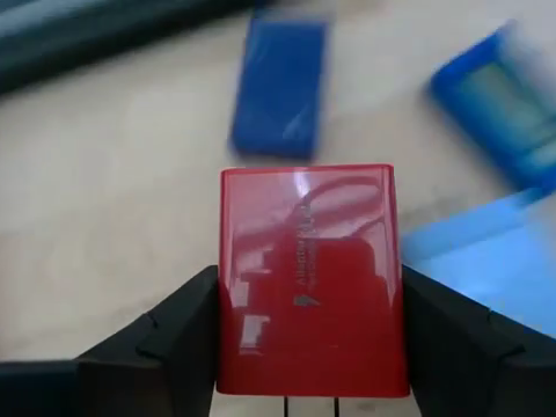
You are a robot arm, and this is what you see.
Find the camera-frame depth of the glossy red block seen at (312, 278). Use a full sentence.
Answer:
The depth of the glossy red block seen at (312, 278) is 9 centimeters.
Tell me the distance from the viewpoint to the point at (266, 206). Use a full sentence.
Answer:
Relative to the camera, the point at (266, 206) sits at a depth of 9 centimeters.
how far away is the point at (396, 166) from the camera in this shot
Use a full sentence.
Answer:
In this image, the depth of the point at (396, 166) is roughly 17 centimeters.
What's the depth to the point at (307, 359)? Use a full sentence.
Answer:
Looking through the camera, the point at (307, 359) is about 9 centimeters away.
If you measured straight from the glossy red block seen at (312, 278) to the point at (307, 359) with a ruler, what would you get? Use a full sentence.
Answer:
The distance from the glossy red block seen at (312, 278) to the point at (307, 359) is 2 centimeters.
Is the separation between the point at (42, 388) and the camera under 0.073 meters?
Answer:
yes
